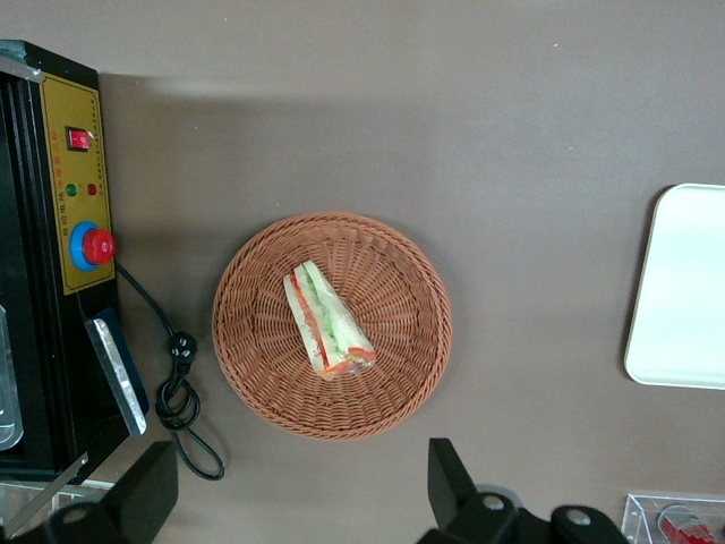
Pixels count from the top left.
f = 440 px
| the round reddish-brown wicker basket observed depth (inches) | 22.4 |
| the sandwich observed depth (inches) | 19.2 |
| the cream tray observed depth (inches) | 22.2 |
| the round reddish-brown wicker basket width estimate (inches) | 11.5 |
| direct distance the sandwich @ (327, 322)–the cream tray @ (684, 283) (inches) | 18.2 |
